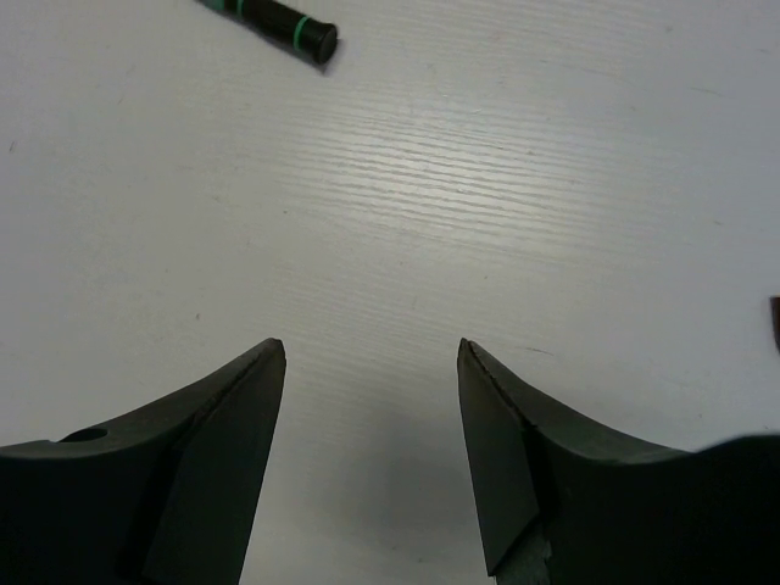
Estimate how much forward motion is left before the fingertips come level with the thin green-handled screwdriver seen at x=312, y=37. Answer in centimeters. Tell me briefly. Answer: Approx. 15.5cm.
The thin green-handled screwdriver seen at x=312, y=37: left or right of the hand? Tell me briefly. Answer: My answer: left.
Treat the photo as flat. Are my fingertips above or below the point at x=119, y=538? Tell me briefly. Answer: In the photo, the fingertips are above the point at x=119, y=538.
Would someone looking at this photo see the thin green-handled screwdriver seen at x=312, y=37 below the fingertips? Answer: No.
